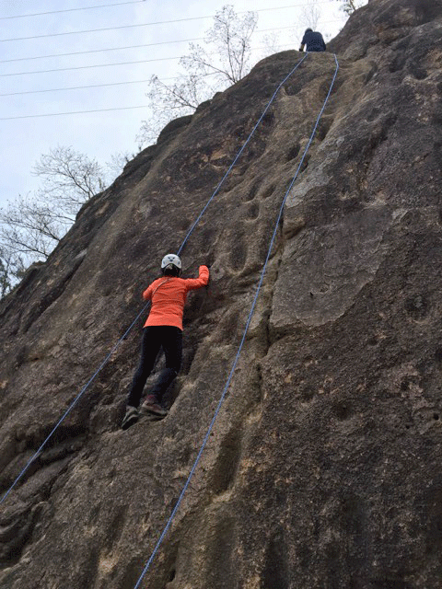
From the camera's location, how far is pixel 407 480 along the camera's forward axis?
3.42 metres

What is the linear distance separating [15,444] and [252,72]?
8.13m

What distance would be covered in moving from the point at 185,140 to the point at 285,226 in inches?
175

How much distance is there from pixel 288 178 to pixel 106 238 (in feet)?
11.1

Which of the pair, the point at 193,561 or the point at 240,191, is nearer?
the point at 193,561

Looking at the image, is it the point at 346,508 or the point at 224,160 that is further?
the point at 224,160

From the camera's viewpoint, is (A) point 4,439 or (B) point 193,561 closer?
(B) point 193,561

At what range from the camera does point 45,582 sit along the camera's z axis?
4.41 meters

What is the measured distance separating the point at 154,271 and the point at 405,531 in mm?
4745

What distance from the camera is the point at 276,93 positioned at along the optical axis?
352 inches

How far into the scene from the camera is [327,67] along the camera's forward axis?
8.97 meters

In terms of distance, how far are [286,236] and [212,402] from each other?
2199 millimetres

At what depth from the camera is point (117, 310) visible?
22.2 ft

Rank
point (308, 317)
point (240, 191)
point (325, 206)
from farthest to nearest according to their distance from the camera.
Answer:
point (240, 191) → point (325, 206) → point (308, 317)

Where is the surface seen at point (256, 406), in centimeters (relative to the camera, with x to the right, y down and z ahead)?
(32, 102, 452)

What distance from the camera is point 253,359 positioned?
16.0ft

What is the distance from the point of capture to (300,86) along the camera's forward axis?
8.82 meters

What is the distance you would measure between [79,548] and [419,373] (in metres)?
3.33

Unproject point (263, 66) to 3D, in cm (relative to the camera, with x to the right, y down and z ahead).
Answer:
(86, -459, 995)

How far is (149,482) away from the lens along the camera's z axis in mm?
4457

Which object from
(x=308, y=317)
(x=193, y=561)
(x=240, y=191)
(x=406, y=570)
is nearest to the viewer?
(x=406, y=570)

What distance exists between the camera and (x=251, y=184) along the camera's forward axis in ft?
23.8

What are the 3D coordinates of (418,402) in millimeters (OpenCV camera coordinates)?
(1504, 824, 3760)
